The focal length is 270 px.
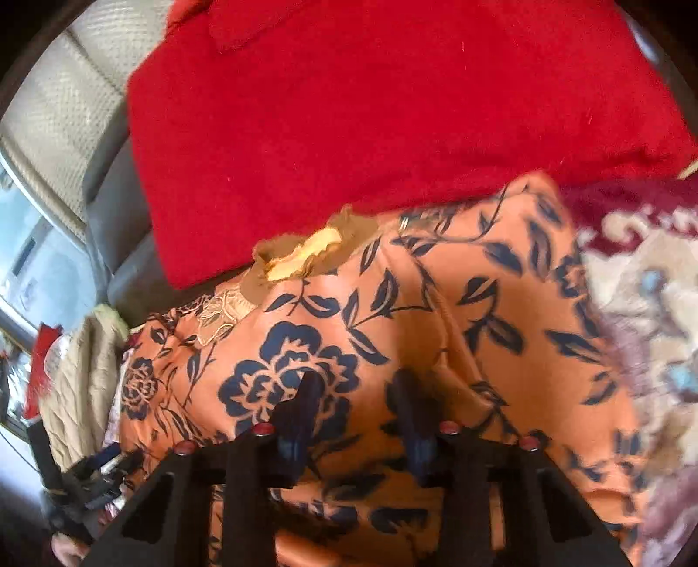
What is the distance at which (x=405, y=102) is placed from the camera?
0.519ft

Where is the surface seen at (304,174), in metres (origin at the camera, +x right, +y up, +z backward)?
(-0.043, 0.116, -0.212)

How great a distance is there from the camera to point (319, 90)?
0.17 metres

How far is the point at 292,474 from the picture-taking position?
66 millimetres

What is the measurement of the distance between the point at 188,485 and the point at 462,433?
0.266 feet

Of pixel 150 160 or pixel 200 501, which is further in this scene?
pixel 150 160

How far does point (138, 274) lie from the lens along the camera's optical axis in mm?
372

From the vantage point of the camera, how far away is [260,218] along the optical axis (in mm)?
246

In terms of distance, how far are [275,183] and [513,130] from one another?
0.683 ft

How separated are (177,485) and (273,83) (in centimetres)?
29.3

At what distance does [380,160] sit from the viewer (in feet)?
0.61

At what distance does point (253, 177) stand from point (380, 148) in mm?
129

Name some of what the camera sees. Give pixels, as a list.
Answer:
- window (34, 261)

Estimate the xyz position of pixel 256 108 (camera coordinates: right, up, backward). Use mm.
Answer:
(-95, 194, -196)

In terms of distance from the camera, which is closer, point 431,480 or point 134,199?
point 431,480

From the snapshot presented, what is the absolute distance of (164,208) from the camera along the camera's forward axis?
0.881 feet

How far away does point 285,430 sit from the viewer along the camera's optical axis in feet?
0.25

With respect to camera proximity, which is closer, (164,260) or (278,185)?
(278,185)
